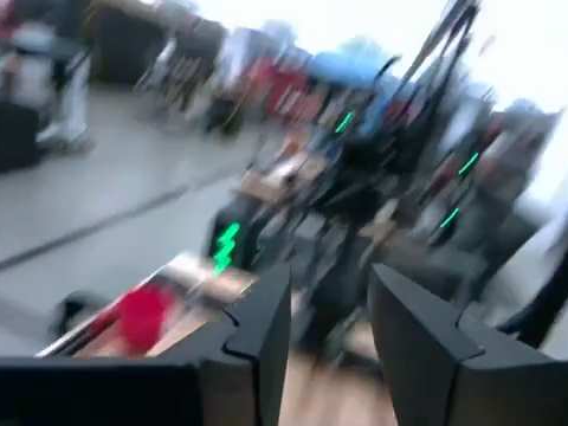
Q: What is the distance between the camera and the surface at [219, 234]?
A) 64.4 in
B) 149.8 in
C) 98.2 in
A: C)
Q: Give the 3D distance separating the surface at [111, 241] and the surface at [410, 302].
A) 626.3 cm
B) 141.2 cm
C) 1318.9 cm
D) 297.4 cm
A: D)
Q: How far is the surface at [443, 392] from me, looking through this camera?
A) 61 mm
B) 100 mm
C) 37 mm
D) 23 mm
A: A)
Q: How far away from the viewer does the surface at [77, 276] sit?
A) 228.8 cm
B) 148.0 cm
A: A)
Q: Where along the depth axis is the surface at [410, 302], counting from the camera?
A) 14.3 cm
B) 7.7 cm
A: B)
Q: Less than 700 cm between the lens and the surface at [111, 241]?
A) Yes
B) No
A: A)
